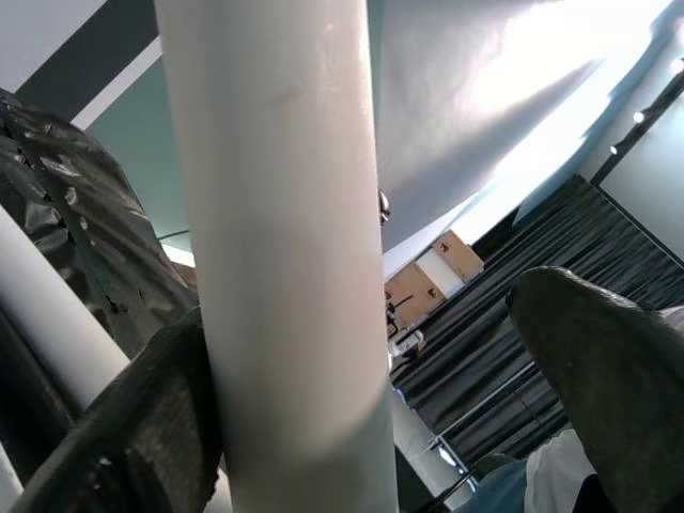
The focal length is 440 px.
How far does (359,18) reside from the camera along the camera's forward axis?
0.208ft

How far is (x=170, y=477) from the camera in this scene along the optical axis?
58 mm

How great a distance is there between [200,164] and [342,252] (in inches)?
0.97

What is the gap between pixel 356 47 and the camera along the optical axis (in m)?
0.063

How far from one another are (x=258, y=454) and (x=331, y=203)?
0.042 metres

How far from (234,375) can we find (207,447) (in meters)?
0.013

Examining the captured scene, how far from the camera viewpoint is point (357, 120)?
0.064 metres

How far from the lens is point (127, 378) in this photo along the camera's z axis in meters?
0.062

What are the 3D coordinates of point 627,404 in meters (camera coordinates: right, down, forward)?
(0.042, 0.022, 0.064)

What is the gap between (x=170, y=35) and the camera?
63 millimetres

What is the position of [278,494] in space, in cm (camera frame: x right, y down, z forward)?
(-1.1, 4.0, 7.3)

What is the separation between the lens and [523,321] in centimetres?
9.5

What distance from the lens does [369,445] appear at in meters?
0.073

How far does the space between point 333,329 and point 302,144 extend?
28 millimetres

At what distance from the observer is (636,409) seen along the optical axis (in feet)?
0.205

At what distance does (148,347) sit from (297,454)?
0.030 meters

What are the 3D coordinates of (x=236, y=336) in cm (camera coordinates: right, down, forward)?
(-1.7, 1.2, 6.6)
